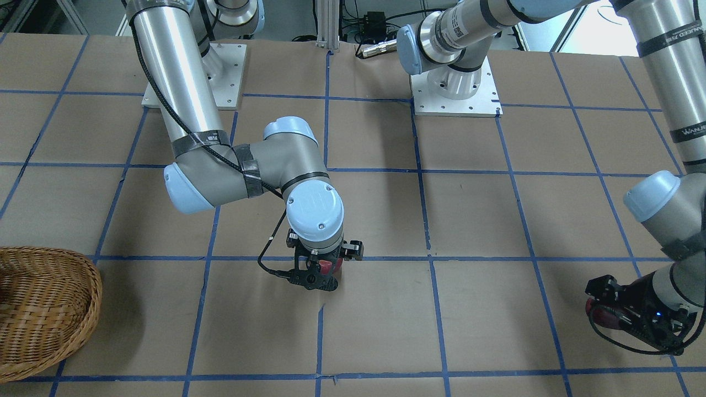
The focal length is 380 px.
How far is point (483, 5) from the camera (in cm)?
68.3
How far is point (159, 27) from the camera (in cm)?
52.1
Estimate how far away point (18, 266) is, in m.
0.774
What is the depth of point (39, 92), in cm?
104.7
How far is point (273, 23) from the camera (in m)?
2.264
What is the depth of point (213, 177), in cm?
53.2
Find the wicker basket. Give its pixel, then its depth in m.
(51, 299), 0.762 m
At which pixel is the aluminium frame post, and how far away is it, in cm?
(327, 12), 109.2 cm
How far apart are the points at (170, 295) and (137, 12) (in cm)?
53.6
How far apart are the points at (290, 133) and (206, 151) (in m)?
0.120
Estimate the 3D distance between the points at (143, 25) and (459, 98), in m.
0.821
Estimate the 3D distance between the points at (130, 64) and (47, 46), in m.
0.273
